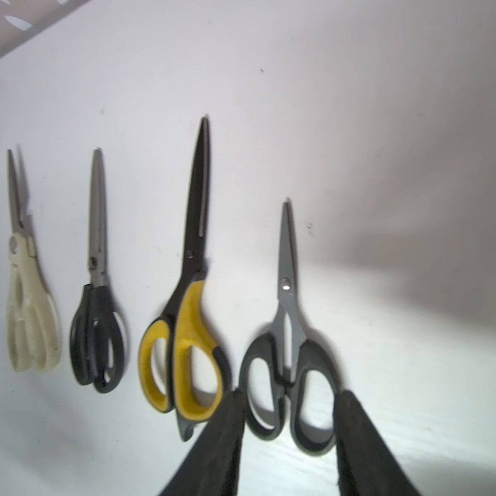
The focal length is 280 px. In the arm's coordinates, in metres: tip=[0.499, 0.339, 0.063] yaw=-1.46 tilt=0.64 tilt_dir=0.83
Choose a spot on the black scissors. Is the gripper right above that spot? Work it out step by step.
Black scissors: at (310, 357)
Going straight down, the gripper lands at: (322, 361)
Offset right in the picture ≈ -0.007 m
Offset up in the picture ≈ 0.001 m
Picture right, in the arm's axes = (cos(yaw), sin(yaw)) = (cos(-1.46), sin(-1.46)) = (0.111, -0.994)
Picture up, in the arm's axes = (-sin(yaw), cos(yaw)) = (0.994, 0.111)
Move = offset right * picture right + offset up * picture up = -0.007 * (0.111, -0.994) + 0.001 * (0.994, 0.111) = (0.000, 0.007) m
Target = tip + move = (0.499, 0.339) + (0.000, 0.007) = (0.499, 0.346) m
Distance to move = sqrt(0.000^2 + 0.007^2) = 0.007 m
Lined up (within 0.02 m)? 0.007 < 0.02, so yes
